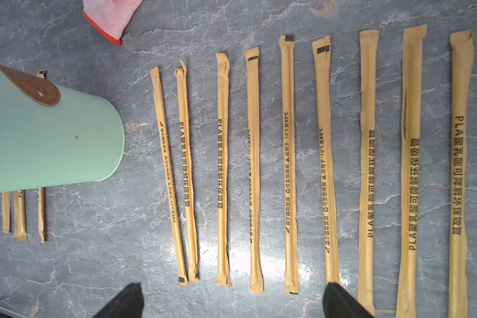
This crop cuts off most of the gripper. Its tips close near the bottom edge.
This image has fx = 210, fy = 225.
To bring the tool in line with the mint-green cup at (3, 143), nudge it left.
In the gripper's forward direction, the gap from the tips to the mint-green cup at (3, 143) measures 3.5 in.
